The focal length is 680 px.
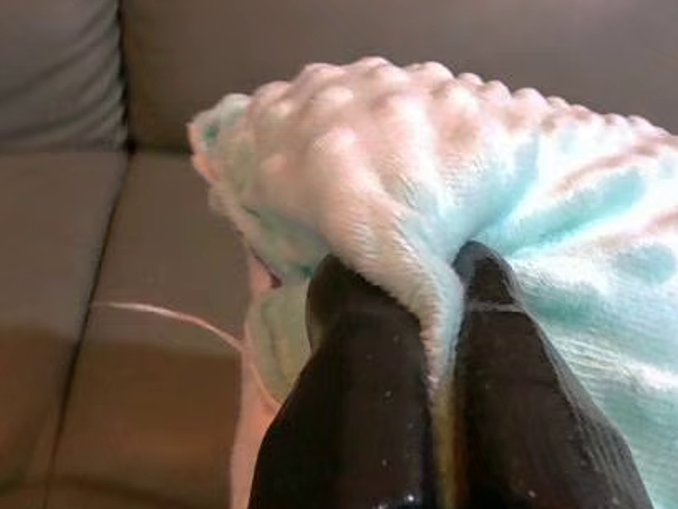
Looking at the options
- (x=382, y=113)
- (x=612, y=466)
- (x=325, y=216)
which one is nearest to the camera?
(x=612, y=466)

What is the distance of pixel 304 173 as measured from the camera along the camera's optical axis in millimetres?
99

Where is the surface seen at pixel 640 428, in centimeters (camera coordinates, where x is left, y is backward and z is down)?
(-4.0, -8.9, 2.3)

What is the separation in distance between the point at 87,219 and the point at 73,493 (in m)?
0.226

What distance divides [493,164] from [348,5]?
501mm

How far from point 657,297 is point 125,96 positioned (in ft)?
1.926

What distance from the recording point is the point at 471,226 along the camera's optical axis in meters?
0.096

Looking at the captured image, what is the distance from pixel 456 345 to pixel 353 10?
0.538m

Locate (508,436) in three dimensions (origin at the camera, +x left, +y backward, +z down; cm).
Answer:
(-1.5, -6.0, 1.6)

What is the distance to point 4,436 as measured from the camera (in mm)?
422

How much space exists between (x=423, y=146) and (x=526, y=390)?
4.5cm

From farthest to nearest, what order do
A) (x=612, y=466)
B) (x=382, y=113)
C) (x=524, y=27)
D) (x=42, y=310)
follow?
(x=524, y=27), (x=42, y=310), (x=382, y=113), (x=612, y=466)

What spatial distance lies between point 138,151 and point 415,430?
1.997ft

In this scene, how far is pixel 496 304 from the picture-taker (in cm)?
7.5

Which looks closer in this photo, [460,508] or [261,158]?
[460,508]

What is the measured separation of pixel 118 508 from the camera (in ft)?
1.329

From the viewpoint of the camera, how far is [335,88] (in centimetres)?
12.9

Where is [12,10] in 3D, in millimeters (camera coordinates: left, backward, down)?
(263, -552, -197)

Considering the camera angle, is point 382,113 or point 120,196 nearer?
point 382,113

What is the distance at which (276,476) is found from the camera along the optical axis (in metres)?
0.062

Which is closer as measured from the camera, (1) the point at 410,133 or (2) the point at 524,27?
(1) the point at 410,133

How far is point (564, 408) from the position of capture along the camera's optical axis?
0.062m

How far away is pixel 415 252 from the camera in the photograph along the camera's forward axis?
3.00 inches
